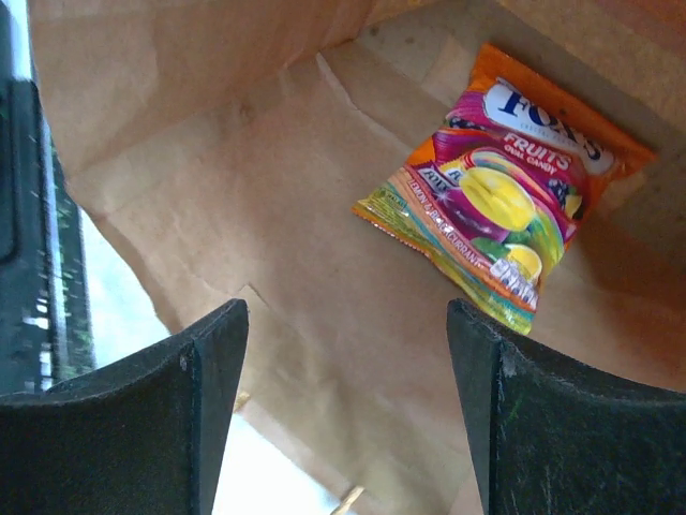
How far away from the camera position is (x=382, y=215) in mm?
272

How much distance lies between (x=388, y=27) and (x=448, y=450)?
29.9cm

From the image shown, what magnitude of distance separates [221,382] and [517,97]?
0.891 feet

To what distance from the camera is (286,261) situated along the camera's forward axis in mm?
248

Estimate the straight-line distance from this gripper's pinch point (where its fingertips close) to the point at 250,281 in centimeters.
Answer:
10.0

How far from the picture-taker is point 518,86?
0.967 ft

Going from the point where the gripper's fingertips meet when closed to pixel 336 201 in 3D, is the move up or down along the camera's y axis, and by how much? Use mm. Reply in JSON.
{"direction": "up", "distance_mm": 57}

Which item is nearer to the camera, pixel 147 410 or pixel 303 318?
pixel 147 410

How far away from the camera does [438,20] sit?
307mm

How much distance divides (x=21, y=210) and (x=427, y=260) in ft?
0.82

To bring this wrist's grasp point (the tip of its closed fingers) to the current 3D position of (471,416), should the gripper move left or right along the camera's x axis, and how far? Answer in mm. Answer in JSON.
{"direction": "right", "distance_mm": 37}

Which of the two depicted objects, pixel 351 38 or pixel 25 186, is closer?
pixel 25 186

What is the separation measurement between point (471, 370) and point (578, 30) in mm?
265

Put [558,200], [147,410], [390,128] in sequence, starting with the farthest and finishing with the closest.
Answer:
[390,128], [558,200], [147,410]

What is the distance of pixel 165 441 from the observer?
8.4 centimetres

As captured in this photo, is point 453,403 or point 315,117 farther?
point 315,117

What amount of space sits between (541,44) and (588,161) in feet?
0.29

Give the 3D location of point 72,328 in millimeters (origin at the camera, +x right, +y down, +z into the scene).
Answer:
(-158, 37, 236)

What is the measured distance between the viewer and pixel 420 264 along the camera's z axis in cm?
27.4

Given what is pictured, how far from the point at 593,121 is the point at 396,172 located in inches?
5.47

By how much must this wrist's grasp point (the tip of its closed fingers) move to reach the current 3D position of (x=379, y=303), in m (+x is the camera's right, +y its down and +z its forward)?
(0.019, 0.009, 0.110)

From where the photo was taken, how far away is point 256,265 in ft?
0.78

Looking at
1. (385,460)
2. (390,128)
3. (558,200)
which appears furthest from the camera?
(390,128)

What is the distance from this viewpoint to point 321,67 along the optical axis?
0.31 m

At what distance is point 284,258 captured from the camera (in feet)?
0.81

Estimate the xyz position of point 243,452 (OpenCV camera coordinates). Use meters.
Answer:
(-0.058, 0.103, 0.228)

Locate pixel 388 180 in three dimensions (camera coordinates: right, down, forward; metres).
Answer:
(0.025, -0.054, 0.278)
